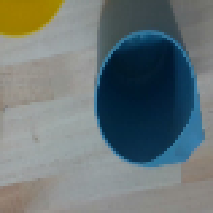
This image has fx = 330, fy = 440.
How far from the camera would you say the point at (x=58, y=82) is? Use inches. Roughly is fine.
about 14 in
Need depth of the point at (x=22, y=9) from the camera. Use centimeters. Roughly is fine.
about 31 cm
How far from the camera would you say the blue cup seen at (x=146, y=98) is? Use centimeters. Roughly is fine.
about 33 cm
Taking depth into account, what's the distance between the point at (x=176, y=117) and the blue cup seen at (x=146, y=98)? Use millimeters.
about 54 mm
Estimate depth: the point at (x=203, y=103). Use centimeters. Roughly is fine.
about 37 cm
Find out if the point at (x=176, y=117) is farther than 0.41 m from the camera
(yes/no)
no
